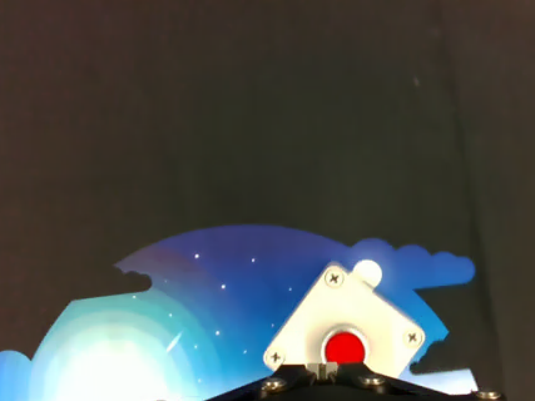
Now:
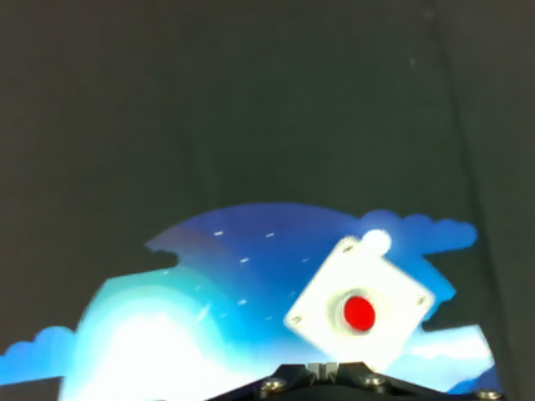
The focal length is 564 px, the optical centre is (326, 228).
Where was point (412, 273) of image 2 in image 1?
[404, 309]
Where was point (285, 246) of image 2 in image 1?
[267, 273]
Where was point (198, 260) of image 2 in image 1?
[173, 284]
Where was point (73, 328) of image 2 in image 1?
[30, 354]
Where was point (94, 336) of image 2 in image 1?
[52, 363]
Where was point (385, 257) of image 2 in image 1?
[375, 290]
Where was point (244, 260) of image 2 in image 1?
[223, 286]
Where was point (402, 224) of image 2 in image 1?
[395, 255]
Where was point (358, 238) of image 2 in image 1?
[348, 268]
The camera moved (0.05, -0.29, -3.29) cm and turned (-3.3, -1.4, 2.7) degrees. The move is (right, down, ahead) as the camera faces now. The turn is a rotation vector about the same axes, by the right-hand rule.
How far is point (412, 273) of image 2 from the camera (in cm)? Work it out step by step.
Match in image 1: (404, 309)
Lens distortion: small
Corrected for the turn = (404, 309) rotated by (3.3, 1.4, -2.7) degrees = (421, 272)
Disparity in x = 421 - 412 = 9 px, too small to triangulate
Estimated depth ≈ 45.6 cm
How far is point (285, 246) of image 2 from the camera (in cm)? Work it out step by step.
Match in image 1: (267, 273)
Lens distortion: small
Corrected for the turn = (267, 273) rotated by (3.3, 1.4, -2.7) degrees = (282, 243)
Disparity in x = 282 - 285 = -3 px, too small to triangulate
Estimated depth ≈ 46.1 cm
